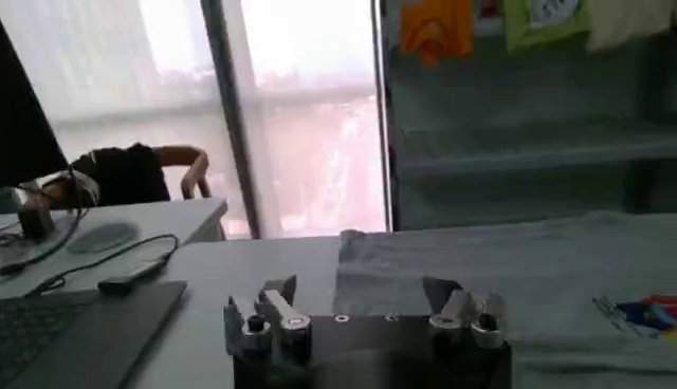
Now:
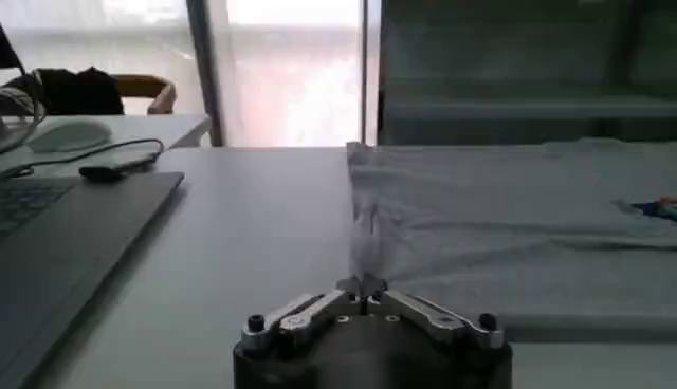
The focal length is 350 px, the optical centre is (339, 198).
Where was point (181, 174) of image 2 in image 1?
[183, 284]
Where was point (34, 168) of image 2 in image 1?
[65, 278]
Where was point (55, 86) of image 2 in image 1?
[106, 165]
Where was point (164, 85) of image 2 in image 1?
[198, 155]
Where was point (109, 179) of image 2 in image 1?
[122, 291]
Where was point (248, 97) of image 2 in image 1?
[275, 157]
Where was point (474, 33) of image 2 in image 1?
[488, 81]
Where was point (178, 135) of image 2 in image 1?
[194, 226]
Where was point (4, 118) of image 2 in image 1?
[54, 214]
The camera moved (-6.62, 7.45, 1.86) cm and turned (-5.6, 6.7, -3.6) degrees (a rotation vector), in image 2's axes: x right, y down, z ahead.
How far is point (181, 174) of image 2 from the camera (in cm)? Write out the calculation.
Same point in image 1: (183, 284)
Lens distortion: small
Corrected for the turn = (183, 284) rotated by (5.6, -6.7, 3.6) degrees = (130, 241)
Shift in y = 241 - 174 = 67 px
Pixels from centre = 241 - 198 = 43 px
Depth = (focal length * move down - pixels from centre * move ahead) / shift = (350 * 7.45 - 43 * 1.86) / 67 = (2607.5 - 79.98) / 67 = 2527.52 / 67 = 37.7 cm
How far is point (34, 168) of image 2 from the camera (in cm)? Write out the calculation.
Same point in image 1: (65, 278)
Lens distortion: small
Corrected for the turn = (65, 278) rotated by (5.6, -6.7, 3.6) degrees = (-7, 229)
Shift in y = 229 - 168 = 61 px
Pixels from centre = 229 - 198 = 31 px
Depth = (focal length * move down - pixels from centre * move ahead) / shift = (350 * 7.45 - 31 * 1.86) / 61 = (2607.5 - 57.66) / 61 = 2549.84 / 61 = 41.8 cm
